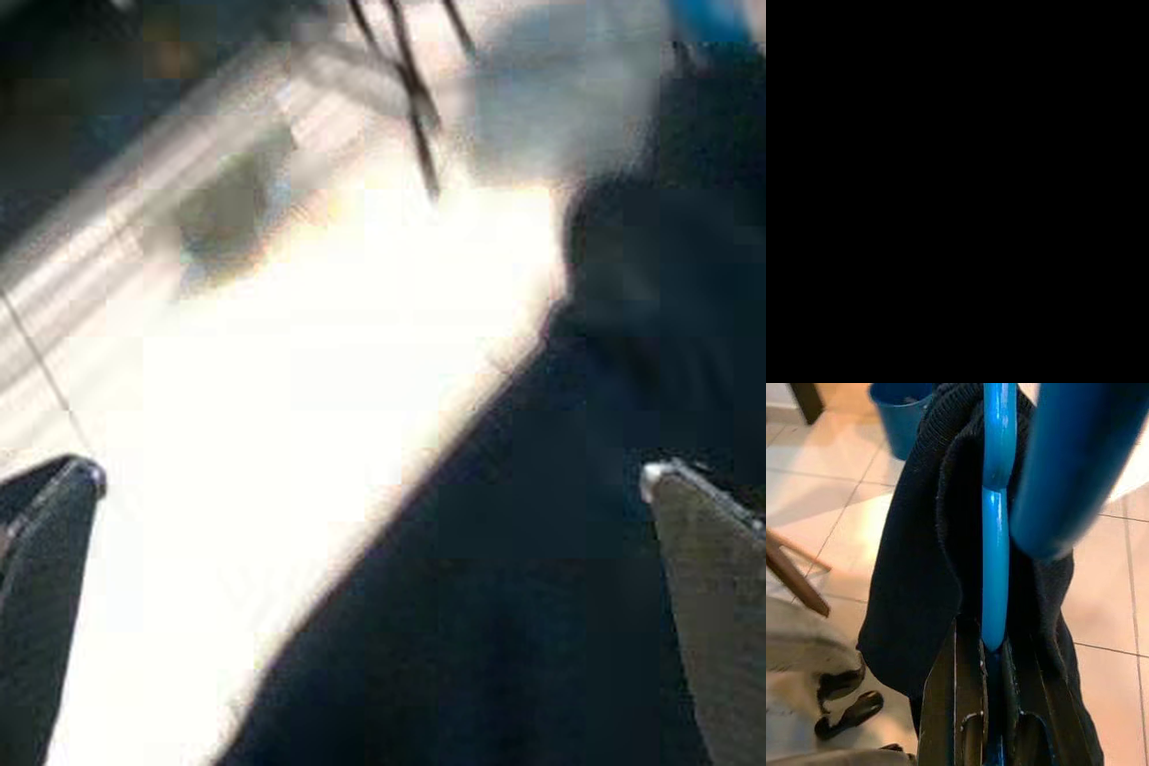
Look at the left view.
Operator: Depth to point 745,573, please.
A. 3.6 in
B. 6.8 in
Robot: A.
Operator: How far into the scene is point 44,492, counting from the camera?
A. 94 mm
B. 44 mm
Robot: A.
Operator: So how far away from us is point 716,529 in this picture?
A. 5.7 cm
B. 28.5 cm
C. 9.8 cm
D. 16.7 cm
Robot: C.
